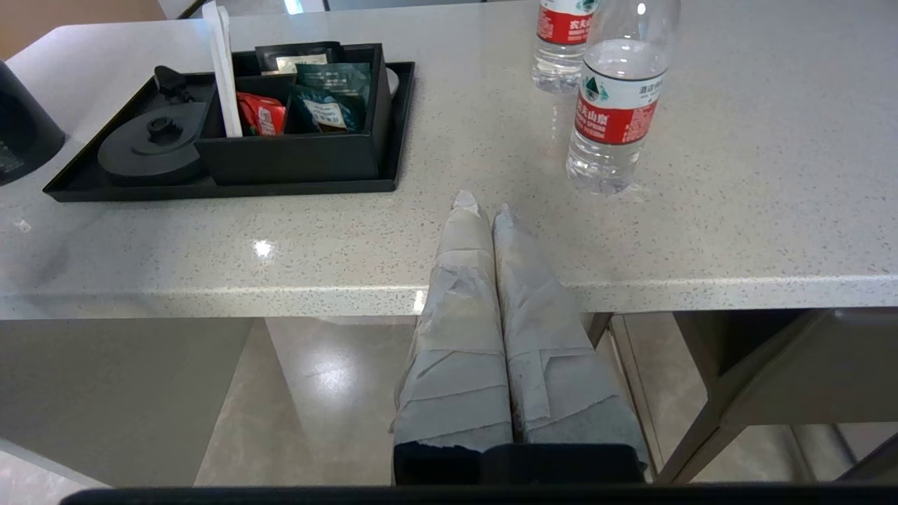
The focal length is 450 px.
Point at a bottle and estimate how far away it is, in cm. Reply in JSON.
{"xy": [631, 39], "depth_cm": 31.3}
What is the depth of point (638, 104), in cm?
34.2
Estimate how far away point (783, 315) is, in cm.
43.1
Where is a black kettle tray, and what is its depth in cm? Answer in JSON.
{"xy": [79, 184], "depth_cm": 47.1}
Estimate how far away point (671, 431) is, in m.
1.074
